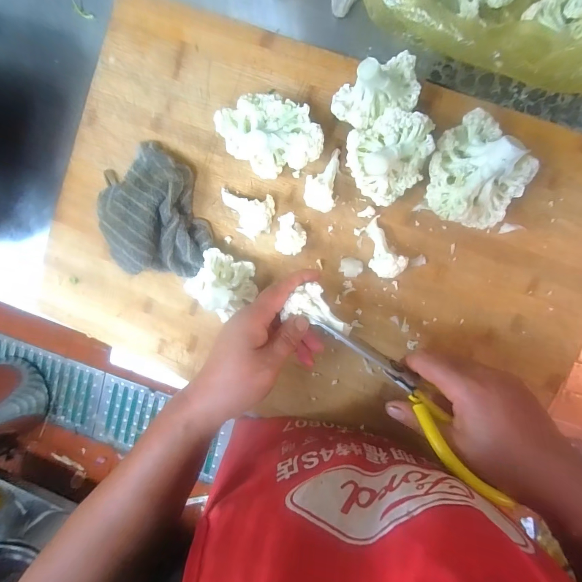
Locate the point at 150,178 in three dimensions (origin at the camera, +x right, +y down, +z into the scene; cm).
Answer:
(-15.0, -12.0, 35.1)

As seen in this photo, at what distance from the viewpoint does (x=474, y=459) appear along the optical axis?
0.24m

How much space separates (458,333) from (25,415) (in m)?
1.54

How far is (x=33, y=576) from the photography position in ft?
0.76

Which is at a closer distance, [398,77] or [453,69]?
[398,77]

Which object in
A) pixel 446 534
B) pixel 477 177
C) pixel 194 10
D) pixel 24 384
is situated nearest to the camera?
pixel 446 534

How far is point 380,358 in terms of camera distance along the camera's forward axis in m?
0.29

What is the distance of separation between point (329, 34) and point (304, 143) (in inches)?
6.37

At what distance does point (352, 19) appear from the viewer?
348mm

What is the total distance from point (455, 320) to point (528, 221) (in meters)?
0.12

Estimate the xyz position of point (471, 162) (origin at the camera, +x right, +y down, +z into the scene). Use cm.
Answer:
(15.5, -11.0, 28.3)

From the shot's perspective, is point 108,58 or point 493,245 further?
point 108,58

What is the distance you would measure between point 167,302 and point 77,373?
1241 millimetres

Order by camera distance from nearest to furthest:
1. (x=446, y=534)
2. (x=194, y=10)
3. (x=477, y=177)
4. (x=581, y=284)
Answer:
(x=446, y=534)
(x=477, y=177)
(x=581, y=284)
(x=194, y=10)

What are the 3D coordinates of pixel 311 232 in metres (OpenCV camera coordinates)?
(0.022, -0.064, 0.359)

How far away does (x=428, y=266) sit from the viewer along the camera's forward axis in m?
0.34

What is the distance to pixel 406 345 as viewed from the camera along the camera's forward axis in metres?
0.35

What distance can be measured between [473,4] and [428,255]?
0.788 feet

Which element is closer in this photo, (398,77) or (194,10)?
(398,77)

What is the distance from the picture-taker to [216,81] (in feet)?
1.19

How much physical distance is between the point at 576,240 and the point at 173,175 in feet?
1.34

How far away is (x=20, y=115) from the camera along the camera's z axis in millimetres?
529

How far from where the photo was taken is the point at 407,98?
0.989 feet
